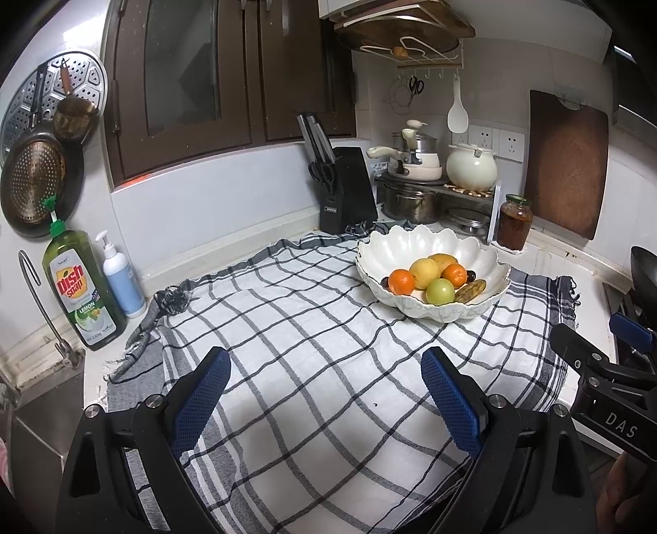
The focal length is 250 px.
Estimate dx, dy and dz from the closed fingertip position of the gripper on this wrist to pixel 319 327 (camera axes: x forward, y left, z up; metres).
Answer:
(0.252, 0.009, -0.039)

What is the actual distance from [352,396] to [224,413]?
0.512 ft

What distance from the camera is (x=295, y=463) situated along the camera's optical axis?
0.207 meters

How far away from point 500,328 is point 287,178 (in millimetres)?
595

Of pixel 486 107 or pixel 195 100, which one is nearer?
pixel 195 100

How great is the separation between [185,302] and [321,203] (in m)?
0.437

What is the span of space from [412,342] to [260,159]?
0.521 meters

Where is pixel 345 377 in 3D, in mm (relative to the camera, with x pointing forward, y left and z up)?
(301, -25, -124)

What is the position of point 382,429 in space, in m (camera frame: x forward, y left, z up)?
(0.236, -0.061, -0.163)

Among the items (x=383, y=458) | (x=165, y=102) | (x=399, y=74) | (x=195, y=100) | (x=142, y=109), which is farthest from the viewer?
(x=399, y=74)

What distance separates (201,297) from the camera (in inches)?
18.07

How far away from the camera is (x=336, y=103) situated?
2.271ft

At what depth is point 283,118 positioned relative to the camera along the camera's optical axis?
0.603m

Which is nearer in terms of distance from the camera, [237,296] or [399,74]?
[237,296]

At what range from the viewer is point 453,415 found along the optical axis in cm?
7.3

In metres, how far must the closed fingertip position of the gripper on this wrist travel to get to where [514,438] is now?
0.101

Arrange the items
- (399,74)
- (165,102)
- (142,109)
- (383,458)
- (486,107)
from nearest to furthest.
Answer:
1. (383,458)
2. (142,109)
3. (165,102)
4. (486,107)
5. (399,74)

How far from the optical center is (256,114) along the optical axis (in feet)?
1.805

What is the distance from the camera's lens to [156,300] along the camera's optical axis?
0.397 meters

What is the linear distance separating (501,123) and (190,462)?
3.357ft

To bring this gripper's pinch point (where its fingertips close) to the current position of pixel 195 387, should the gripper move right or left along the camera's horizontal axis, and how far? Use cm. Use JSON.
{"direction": "left", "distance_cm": 4.7}

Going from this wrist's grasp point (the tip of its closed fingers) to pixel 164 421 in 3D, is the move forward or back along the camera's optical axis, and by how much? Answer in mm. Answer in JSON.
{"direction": "back", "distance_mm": 72}

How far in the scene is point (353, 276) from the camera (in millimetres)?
500

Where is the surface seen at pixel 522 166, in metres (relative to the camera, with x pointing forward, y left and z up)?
(0.541, -0.606, 0.345)

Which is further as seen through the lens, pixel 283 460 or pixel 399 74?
pixel 399 74

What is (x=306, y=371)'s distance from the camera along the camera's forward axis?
1.024 ft

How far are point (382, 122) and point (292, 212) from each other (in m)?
0.468
